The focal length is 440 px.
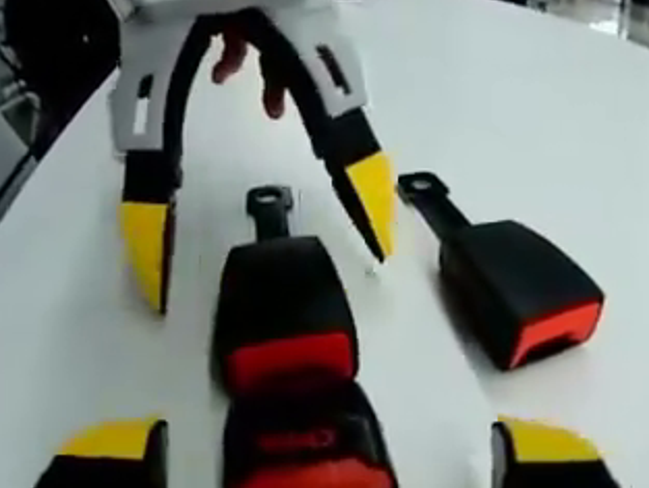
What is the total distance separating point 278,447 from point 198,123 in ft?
1.113

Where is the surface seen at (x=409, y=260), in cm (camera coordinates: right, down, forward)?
(4.3, 0.8, 21.7)

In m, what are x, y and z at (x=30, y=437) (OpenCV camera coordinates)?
(-0.119, 0.080, 0.137)

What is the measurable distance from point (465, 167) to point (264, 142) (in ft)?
0.513

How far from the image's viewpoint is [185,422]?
14.9 cm

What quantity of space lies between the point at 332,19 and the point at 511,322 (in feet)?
0.480

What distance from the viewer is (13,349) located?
0.568ft

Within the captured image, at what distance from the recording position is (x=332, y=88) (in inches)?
7.18

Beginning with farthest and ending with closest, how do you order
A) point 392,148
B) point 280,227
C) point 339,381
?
point 392,148 → point 280,227 → point 339,381

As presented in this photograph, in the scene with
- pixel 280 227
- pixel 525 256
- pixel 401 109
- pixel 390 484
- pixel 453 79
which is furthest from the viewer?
pixel 453 79

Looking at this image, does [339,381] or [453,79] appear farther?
[453,79]

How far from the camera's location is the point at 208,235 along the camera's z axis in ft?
0.794

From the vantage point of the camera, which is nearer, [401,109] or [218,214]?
[218,214]

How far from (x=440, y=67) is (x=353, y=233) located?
375mm

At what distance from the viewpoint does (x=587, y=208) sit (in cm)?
24.9

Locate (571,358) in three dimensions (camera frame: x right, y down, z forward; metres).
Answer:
(0.105, 0.049, 0.161)

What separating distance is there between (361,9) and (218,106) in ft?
2.434

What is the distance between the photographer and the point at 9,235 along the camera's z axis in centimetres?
25.3

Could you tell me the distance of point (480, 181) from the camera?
0.277 metres

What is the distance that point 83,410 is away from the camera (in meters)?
0.150

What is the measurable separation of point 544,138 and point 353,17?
0.674 metres

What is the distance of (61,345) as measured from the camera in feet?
0.579

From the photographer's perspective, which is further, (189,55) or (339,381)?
(189,55)
